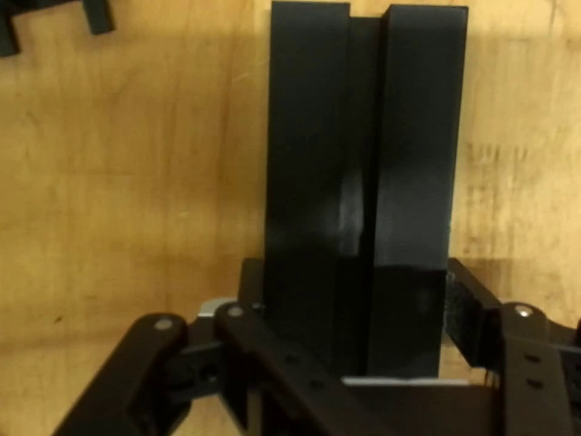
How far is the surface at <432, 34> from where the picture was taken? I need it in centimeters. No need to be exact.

14 cm.

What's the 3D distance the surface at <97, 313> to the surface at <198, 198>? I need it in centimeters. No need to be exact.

6 cm.

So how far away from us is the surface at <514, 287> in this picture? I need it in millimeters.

175 mm.

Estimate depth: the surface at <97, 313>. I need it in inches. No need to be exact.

7 in.

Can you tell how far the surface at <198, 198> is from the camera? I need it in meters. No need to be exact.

0.17 m.

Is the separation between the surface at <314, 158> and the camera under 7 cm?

No.

